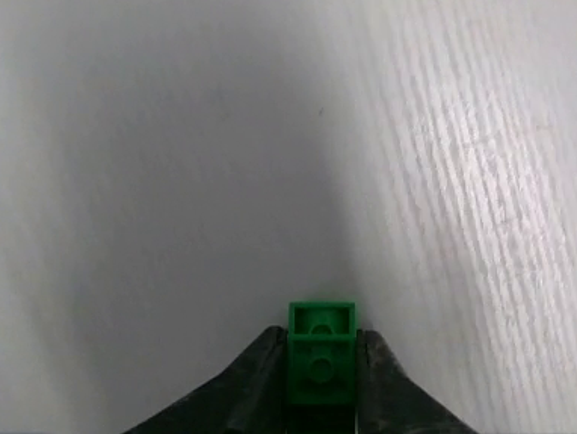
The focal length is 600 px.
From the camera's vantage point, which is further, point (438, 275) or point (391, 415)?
point (438, 275)

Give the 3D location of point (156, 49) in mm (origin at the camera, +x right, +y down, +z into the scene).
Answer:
(-29, -37, 141)

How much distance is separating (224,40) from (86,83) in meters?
0.03

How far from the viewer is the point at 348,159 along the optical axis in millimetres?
140

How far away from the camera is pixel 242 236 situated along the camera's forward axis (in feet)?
0.47

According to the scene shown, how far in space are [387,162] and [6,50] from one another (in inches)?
3.54

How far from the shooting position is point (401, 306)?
0.14 meters

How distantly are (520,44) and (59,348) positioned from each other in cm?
13.3

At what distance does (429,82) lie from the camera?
137mm

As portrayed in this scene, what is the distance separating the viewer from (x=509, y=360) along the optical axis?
0.469 feet

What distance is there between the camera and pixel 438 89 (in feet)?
0.45

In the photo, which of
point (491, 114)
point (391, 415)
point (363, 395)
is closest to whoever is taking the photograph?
point (391, 415)

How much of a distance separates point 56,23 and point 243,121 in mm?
47

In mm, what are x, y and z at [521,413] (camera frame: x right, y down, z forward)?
(60, 51, 144)

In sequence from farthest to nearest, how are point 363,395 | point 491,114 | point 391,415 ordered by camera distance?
point 491,114, point 363,395, point 391,415

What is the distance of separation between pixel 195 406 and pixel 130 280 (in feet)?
0.20

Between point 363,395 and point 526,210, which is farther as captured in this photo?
point 526,210

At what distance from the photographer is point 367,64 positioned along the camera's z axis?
0.14 meters

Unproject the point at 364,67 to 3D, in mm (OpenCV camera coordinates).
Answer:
(18, -34, 137)

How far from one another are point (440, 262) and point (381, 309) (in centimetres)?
1.8

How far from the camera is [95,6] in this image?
14.1cm

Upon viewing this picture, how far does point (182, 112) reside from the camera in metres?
0.14

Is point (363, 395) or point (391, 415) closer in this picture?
point (391, 415)
